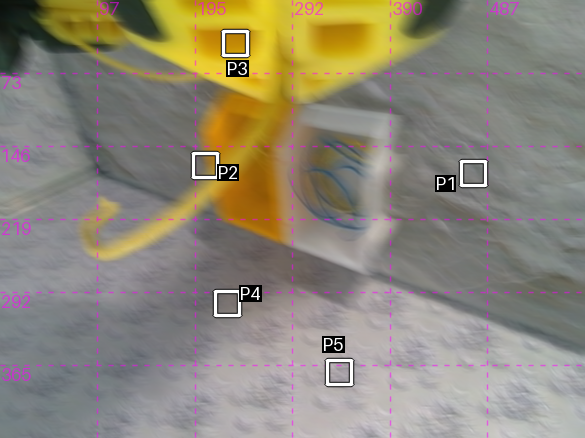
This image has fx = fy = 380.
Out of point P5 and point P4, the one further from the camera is point P4.
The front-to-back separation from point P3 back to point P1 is 33 cm.
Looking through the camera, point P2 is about 67 cm away.
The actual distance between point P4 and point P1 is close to 36 cm.
